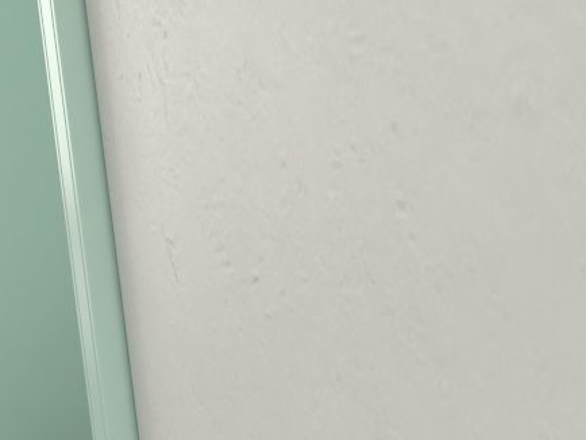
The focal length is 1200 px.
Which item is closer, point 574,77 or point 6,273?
point 574,77

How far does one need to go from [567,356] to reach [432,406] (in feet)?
0.27

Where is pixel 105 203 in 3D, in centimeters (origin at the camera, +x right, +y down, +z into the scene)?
(-12, -1, 76)

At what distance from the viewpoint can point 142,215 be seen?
0.69 meters

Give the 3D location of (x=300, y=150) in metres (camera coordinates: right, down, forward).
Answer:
(0.00, -0.03, 0.45)

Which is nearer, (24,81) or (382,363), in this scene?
(382,363)

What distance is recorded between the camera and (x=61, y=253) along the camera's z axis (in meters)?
1.58

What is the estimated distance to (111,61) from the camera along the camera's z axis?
2.30ft

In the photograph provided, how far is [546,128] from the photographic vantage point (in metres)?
0.30

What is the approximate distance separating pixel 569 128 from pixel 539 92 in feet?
0.05

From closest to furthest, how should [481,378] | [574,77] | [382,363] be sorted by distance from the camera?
[574,77]
[481,378]
[382,363]

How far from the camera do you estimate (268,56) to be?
0.47 metres

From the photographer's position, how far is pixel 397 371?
41 centimetres

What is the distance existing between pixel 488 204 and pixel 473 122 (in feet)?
0.08

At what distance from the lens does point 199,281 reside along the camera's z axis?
1.98 feet

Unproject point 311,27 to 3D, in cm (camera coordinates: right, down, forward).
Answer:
(1, -7, 42)

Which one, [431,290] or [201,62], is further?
[201,62]

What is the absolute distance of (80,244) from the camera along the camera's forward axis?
0.77m

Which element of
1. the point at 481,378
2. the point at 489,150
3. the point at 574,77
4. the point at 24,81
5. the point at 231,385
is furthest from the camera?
the point at 24,81

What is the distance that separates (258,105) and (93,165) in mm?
290

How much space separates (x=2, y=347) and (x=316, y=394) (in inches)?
45.3

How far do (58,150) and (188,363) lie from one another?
21cm

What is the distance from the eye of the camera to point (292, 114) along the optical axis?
454 mm
